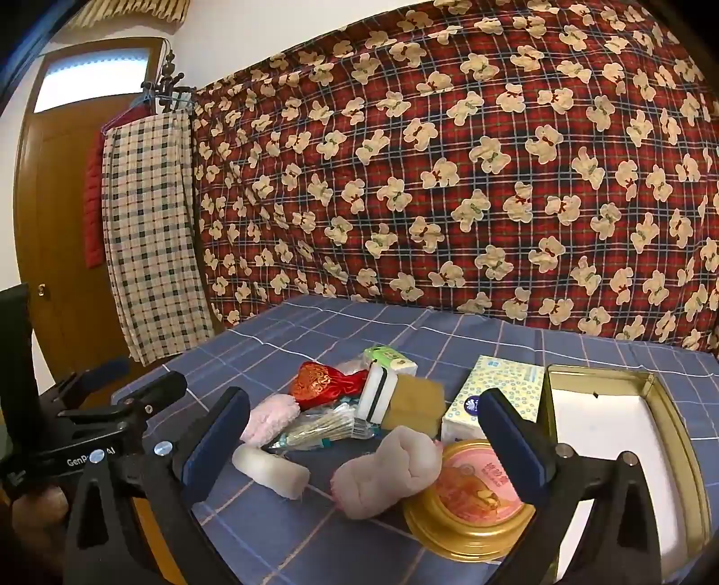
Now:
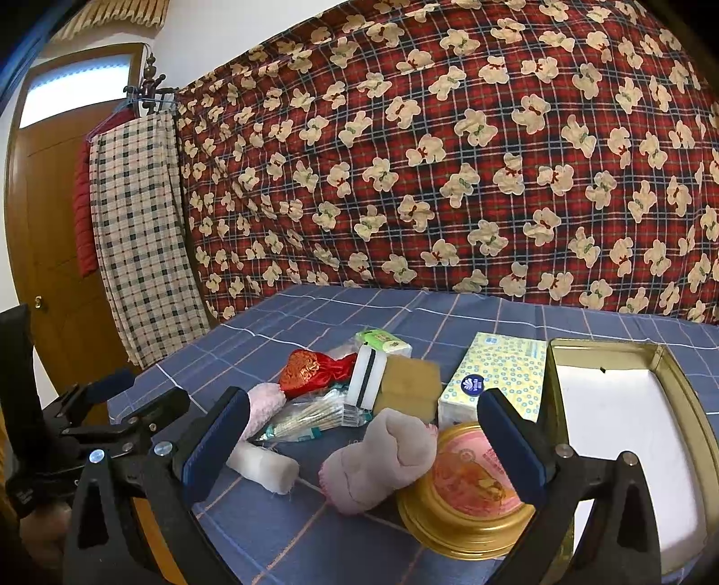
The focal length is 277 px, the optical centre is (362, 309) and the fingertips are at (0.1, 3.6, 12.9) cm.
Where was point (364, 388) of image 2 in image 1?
[375, 404]
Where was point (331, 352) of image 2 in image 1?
[340, 366]
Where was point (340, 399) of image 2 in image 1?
[351, 413]
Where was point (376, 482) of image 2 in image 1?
[385, 491]
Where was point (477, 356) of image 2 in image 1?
[479, 378]
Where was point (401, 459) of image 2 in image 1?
[412, 471]
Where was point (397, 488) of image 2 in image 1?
[405, 496]
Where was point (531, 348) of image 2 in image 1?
[530, 373]
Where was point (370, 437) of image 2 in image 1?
[383, 451]
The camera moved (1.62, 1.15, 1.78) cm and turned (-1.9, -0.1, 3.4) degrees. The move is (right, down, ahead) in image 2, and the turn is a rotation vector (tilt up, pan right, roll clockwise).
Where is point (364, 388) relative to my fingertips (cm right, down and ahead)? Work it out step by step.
Match in image 1: (375, 404)
Lens distortion: small
Without the rotation = (375, 404) rotated by (1.9, 0.1, -3.4) degrees = (381, 393)
Disparity in x = 381 - 364 = 17 px
Pixels from centre = 381 - 362 = 19 px
Depth = (focal length · move right - pixels from centre · move ahead) / disparity = (277 · 1.62 - 19 · 1.78) / 17 = (448.74 - 33.82) / 17 = 414.92 / 17 = 24.4 cm
Right of the camera = (x - centre x) · depth / focal length = (364 - 362) · 24.4 / 277 = 0.2 cm
Down from the camera = (y - centre y) · depth / focal length = (388 - 309) · 24.4 / 277 = 7.0 cm
From the fingertips = (right, down, depth) - fingertips = (0.2, 7.0, 24.4) - (0.1, 3.6, 12.9) = (0.1, 3.4, 11.5) cm
Between the fingers? no
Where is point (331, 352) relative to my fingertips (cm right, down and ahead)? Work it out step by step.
Match in image 1: (340, 366)
Lens distortion: small
Without the rotation = (340, 366) rotated by (1.9, 0.1, -3.4) degrees = (344, 358)
Disparity in x = 344 - 331 = 13 px
Pixels from centre = 344 - 362 = -18 px
Depth = (focal length · move right - pixels from centre · move ahead) / disparity = (277 · 1.62 - (-18) · 1.78) / 13 = (448.74 - (-32.04)) / 13 = 480.78 / 13 = 37.0 cm
Right of the camera ≈ -4.3 cm
Down from the camera ≈ 5.7 cm
From the fingertips = (right, down, depth) - fingertips = (-4.3, 5.7, 37.0) - (0.1, 3.6, 12.9) = (-4.4, 2.1, 24.1) cm
Between the fingers? no
